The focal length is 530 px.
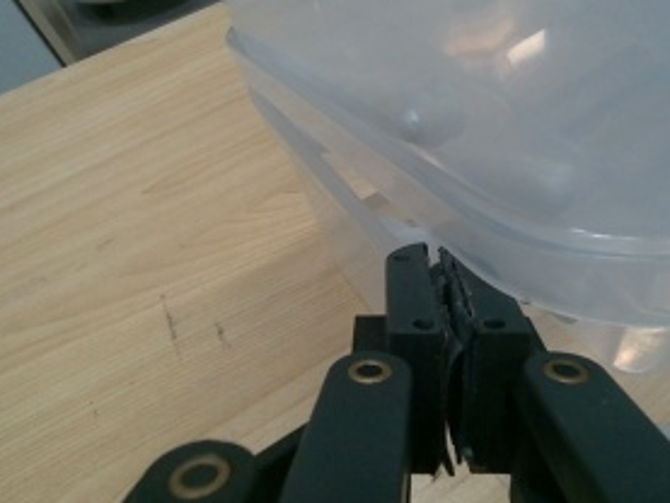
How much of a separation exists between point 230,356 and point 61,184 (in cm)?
18.2

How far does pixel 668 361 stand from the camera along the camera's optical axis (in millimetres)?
199

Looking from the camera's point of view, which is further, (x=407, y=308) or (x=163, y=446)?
(x=163, y=446)

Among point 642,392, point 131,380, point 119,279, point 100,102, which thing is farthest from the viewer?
point 100,102

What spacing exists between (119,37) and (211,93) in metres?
1.527

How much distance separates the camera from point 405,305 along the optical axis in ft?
0.289

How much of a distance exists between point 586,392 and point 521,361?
1.4 cm

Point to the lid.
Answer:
(620, 259)

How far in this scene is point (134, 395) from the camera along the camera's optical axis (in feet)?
0.803

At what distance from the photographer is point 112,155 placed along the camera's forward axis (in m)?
0.352

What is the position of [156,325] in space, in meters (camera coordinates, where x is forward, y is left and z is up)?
(0.266, 0.087, -0.036)

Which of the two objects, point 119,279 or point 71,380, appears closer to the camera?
point 71,380

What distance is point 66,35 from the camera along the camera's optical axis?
1427mm

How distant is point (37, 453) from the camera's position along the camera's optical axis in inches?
9.38

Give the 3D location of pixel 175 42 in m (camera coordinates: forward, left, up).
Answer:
(0.424, 0.124, 0.164)

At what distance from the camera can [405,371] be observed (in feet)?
0.239

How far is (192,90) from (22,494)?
264mm

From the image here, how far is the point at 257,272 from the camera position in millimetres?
271
